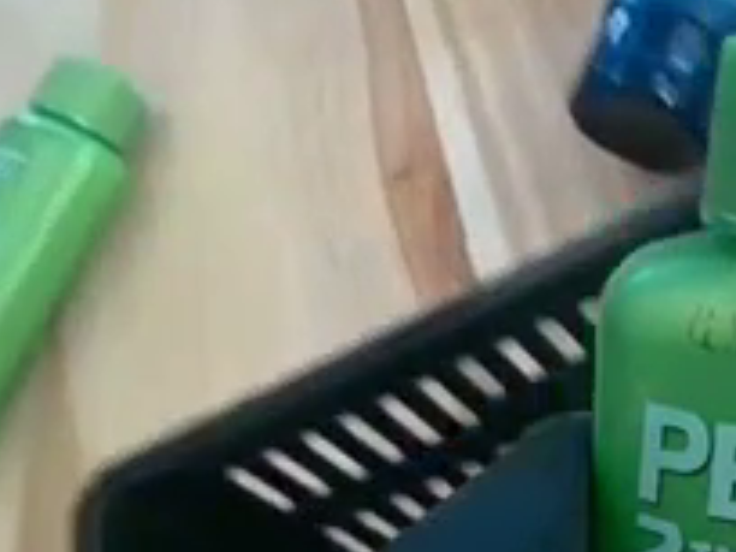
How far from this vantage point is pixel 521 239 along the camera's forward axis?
0.773 ft

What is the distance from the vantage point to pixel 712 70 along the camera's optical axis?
8.17 inches

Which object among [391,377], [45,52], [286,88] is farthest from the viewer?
[45,52]

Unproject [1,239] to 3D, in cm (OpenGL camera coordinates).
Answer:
(-7.7, 0.8, -29.1)

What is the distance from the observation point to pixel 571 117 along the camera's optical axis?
21.9cm

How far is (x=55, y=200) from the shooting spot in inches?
11.50

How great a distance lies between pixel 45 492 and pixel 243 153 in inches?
3.37

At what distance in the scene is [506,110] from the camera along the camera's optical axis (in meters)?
0.252

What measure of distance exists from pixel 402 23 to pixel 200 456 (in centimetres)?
13.1

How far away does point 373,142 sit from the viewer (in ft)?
0.887

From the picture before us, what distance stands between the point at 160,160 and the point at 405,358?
150 millimetres

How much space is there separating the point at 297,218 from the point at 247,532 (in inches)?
3.59

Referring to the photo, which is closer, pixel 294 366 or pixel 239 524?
pixel 239 524

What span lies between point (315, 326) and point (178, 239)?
0.051m

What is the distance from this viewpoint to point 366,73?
281 mm

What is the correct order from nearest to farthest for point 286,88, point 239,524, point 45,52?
1. point 239,524
2. point 286,88
3. point 45,52

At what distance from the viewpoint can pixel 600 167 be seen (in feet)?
0.761

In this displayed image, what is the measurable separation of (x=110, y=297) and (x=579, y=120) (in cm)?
12.7

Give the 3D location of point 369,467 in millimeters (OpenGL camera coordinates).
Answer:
(1, -30, -190)

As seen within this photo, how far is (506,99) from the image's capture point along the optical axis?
0.254 m

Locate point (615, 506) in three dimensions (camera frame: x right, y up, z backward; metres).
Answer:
(0.019, -0.018, -0.089)

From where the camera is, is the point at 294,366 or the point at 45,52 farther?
the point at 45,52
